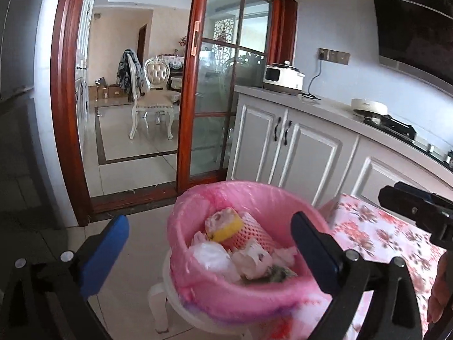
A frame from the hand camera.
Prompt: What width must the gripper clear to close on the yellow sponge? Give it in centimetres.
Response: 6.6 cm

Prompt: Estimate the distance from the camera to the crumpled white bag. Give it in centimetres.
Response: 24.0 cm

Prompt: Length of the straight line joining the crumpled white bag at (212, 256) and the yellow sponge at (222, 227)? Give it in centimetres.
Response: 8.3 cm

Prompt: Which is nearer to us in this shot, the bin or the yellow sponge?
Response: the bin

